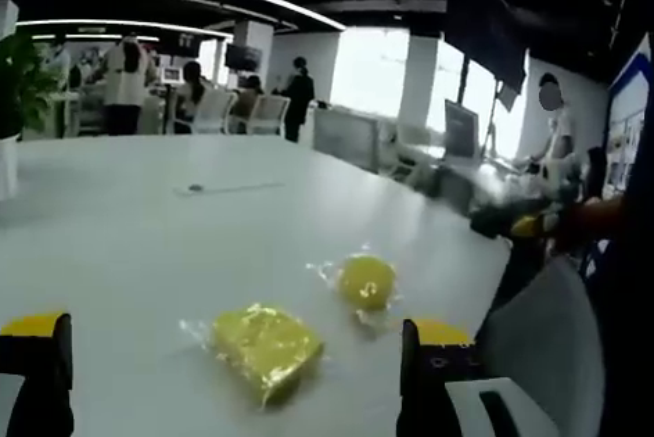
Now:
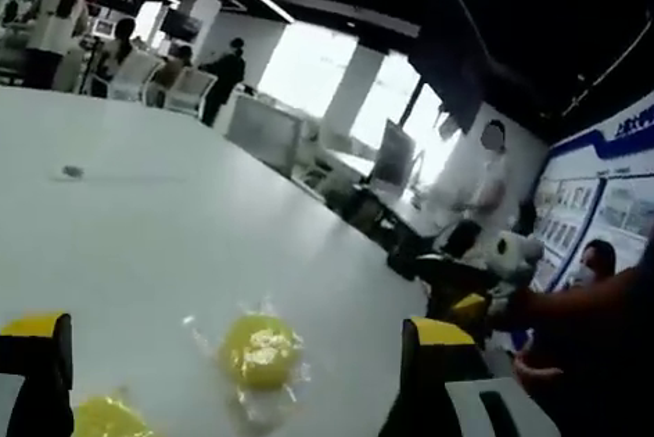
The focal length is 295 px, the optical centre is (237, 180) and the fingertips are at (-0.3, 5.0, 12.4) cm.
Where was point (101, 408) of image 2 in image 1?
[262, 313]
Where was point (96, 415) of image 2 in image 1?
[256, 316]
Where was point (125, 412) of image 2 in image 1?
[279, 313]
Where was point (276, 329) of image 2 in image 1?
[378, 262]
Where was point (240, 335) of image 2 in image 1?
[353, 269]
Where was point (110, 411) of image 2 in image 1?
[267, 312]
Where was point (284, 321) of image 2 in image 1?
[384, 260]
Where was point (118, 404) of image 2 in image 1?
[271, 310]
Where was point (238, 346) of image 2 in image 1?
[352, 278]
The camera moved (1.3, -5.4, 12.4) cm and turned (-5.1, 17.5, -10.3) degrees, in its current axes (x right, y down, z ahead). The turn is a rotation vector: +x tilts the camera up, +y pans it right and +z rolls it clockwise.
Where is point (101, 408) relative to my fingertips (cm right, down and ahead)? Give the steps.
Match in image 1: (262, 313)
Lens distortion: too large to triangulate
Estimated depth: about 14.2 cm
Right of the camera: about -9.5 cm
Down from the camera: about 15.9 cm
Offset = (right, down, depth) - fingertips = (-9.5, 15.9, 14.2) - (-0.3, 5.0, 12.4) = (-9.2, 10.9, 1.8) cm
Between the fingers? no
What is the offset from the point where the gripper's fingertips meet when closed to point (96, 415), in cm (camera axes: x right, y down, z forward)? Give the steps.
Match in image 1: (256, 316)
Lens distortion: too large to triangulate
Estimated depth: about 13.5 cm
Right of the camera: about -9.7 cm
Down from the camera: about 16.1 cm
Offset = (right, down, depth) - fingertips = (-9.7, 16.1, 13.5) - (-0.3, 5.0, 12.4) = (-9.4, 11.1, 1.1) cm
Between the fingers? no
